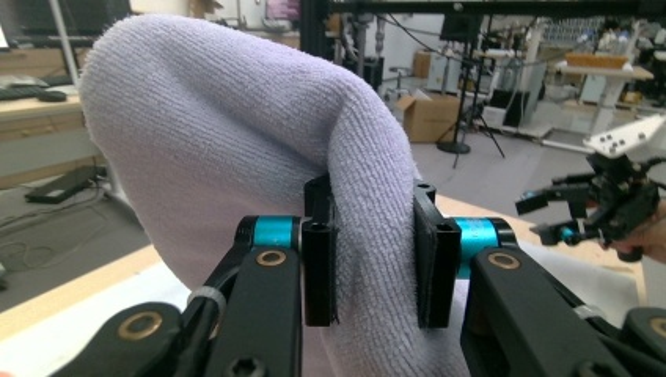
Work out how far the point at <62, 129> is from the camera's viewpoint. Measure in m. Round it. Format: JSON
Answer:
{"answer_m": 1.6}
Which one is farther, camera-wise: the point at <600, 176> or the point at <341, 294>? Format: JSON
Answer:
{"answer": "point at <600, 176>"}
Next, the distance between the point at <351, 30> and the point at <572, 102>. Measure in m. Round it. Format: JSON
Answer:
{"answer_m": 2.7}
